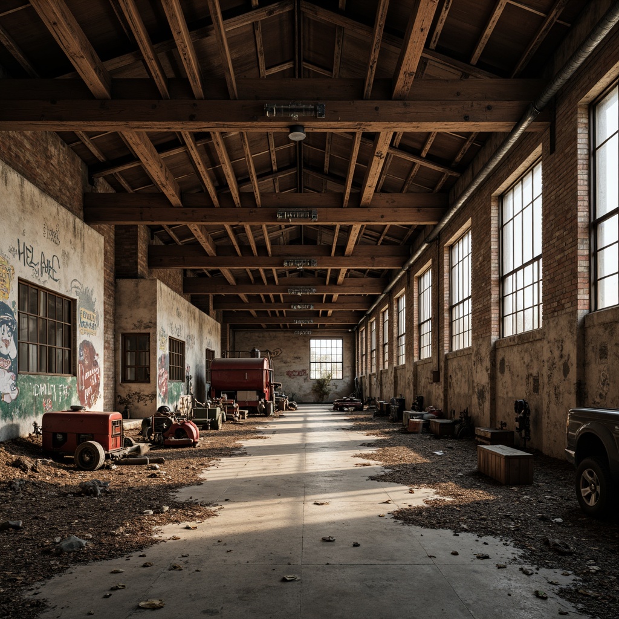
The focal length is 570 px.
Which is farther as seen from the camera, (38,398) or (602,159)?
(38,398)

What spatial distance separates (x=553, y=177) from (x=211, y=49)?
6492 millimetres

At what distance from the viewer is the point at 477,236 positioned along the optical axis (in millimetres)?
13922

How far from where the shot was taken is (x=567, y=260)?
8.97m

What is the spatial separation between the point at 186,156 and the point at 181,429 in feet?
22.3

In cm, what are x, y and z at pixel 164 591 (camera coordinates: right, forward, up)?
(-103, 402, -200)

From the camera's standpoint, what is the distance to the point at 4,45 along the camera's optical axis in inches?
363

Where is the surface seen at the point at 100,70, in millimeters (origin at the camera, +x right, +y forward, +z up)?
(-3257, 8836, 3717)

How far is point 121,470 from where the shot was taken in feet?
31.0

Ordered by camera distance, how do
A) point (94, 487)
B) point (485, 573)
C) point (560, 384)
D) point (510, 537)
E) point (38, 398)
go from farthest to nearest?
1. point (38, 398)
2. point (560, 384)
3. point (94, 487)
4. point (510, 537)
5. point (485, 573)

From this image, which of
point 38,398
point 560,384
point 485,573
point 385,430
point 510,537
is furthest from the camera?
point 385,430

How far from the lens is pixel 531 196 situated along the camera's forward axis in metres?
11.2

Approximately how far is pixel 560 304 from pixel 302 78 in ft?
18.2

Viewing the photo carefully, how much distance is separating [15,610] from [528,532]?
4.38 metres

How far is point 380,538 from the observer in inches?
210

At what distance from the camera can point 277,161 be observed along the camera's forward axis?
1623cm

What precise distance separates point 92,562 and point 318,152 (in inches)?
505

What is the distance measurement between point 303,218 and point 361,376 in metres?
26.6

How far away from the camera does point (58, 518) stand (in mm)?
6156

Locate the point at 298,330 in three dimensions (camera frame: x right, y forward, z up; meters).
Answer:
(-0.81, 43.41, -1.59)

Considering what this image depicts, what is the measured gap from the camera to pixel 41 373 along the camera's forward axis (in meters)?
11.1

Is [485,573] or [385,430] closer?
[485,573]
